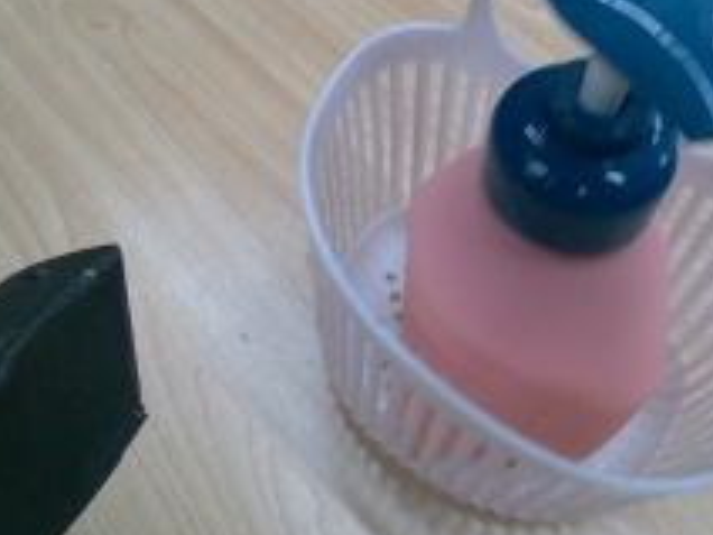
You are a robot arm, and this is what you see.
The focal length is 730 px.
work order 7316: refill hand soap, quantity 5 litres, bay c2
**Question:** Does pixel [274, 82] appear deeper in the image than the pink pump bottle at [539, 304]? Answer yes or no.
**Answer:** Yes.

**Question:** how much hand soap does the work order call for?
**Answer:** 5 litres

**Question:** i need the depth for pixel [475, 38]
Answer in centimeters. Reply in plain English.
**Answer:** Roughly 19.8 cm from the viewpoint.

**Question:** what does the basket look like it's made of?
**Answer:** plastic

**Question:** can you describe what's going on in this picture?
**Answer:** a pink bottle with a dark blue pump top is sitting in a pale slatted basket. the basket is on a light surface with a wood grain look. a black piece, probably part of the gripper, pokes in from the left.

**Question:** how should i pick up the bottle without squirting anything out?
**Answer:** grip its body, don't press the pump

